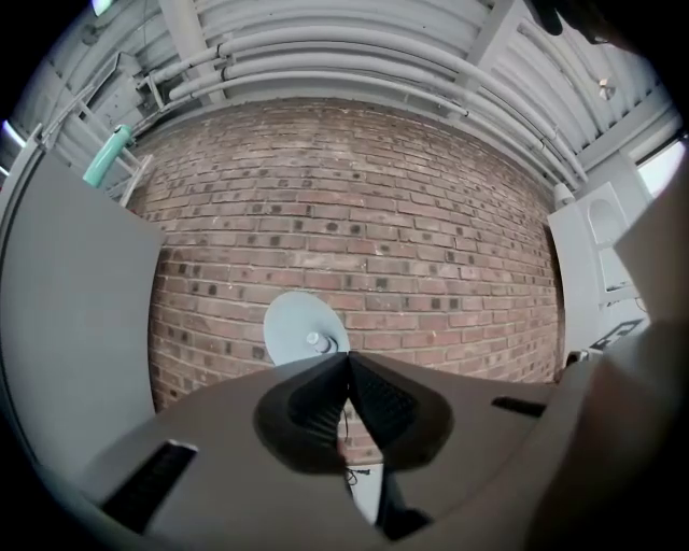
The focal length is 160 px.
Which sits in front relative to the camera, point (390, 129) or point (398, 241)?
Point (398, 241)

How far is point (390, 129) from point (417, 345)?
102.4 centimeters

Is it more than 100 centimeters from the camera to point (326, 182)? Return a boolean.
False

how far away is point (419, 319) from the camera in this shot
48.8 centimeters

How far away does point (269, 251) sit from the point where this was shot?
48.5 centimeters

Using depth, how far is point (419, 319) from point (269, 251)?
52.5 centimeters

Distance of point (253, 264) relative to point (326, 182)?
39.2 centimeters

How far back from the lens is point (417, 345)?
47.0 centimeters

